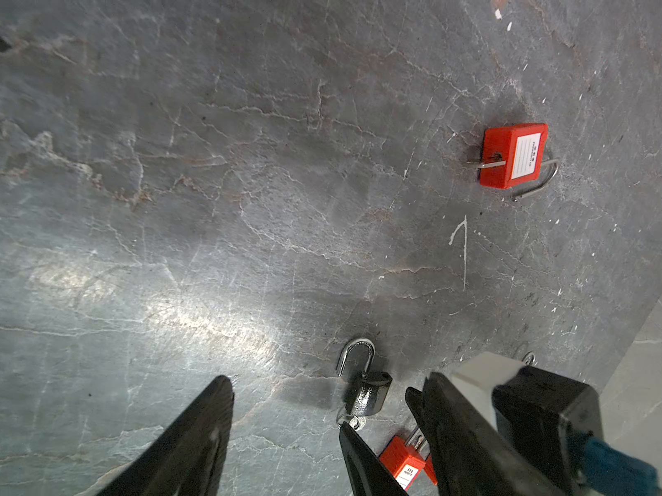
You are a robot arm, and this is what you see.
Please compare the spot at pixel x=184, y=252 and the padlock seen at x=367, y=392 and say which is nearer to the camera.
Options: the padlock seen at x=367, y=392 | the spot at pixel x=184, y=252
the spot at pixel x=184, y=252
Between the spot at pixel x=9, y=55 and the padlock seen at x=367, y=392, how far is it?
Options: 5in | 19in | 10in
10in
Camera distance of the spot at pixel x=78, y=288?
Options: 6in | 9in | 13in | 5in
5in
